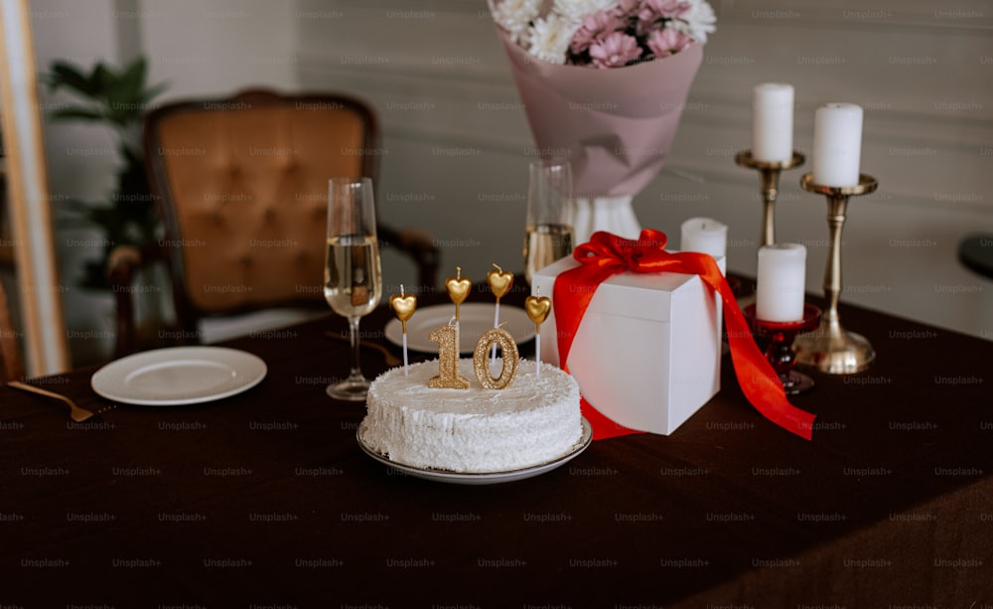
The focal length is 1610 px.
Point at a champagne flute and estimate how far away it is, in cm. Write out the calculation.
Pixel: (352, 269)
Endpoints: (352, 178), (352, 400)
Size in pixels = 400 - 178 = 222 px
True size ≈ 23.3 cm
Depth = focal length · true size / size in pixels = 1610 · 23.3 / 222 = 169.0 cm
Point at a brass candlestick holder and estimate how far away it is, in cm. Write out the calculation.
Pixel: (829, 331)
Endpoints: (833, 373), (837, 188)
Size in pixels = √((837 - 833)² + (373 - 188)²) = 185 px
True size ≈ 21.1 cm
Depth = focal length · true size / size in pixels = 1610 · 21.1 / 185 = 183.6 cm
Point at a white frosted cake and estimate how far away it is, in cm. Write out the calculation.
Pixel: (472, 420)
Endpoints: (362, 422), (581, 418)
Size in pixels = √((581 - 362)² + (422 - 418)²) = 219 px
True size ≈ 20.2 cm
Depth = focal length · true size / size in pixels = 1610 · 20.2 / 219 = 148.5 cm
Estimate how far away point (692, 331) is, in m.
1.650
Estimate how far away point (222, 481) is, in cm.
154.1
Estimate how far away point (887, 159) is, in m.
2.458
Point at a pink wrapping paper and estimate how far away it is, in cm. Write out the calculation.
Pixel: (606, 115)
Endpoints: (524, 105), (677, 125)
Size in pixels = √((677 - 524)² + (125 - 105)²) = 154 px
True size ≈ 18.2 cm
Depth = focal length · true size / size in pixels = 1610 · 18.2 / 154 = 190.3 cm
